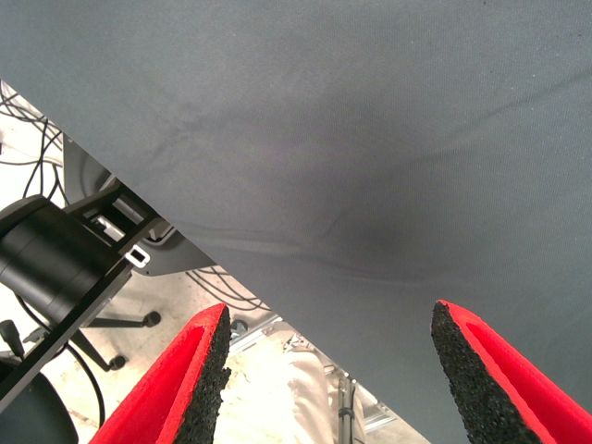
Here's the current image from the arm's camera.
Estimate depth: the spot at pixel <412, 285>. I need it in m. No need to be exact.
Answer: Roughly 0.26 m from the viewpoint.
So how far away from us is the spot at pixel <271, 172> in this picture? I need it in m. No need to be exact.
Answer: Around 0.23 m.
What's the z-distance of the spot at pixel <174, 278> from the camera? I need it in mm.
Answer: Its depth is about 1518 mm.
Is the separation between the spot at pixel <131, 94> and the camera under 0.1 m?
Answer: No.
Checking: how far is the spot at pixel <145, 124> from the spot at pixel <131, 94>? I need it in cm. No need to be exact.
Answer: approx 2 cm
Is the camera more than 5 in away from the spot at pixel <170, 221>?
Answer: Yes.
